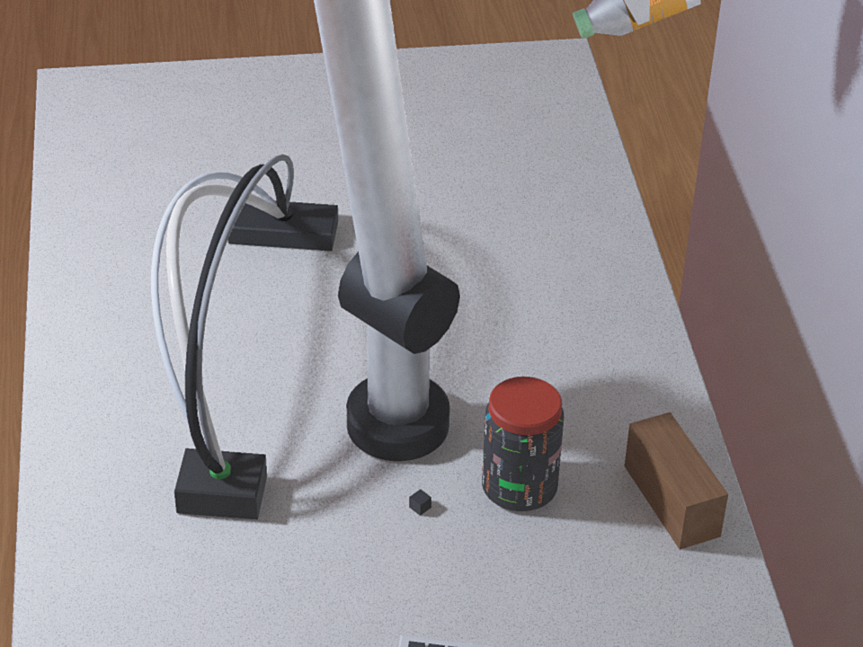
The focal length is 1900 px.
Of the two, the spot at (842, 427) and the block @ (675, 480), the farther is the spot at (842, 427).
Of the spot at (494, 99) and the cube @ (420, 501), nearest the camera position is the cube @ (420, 501).
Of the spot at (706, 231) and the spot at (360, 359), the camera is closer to the spot at (360, 359).
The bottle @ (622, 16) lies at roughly 2.00 meters from the camera.
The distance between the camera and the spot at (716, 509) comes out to 1.92 meters.
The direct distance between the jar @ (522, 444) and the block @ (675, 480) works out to 0.16 meters.
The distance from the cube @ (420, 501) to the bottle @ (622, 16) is 0.55 meters.
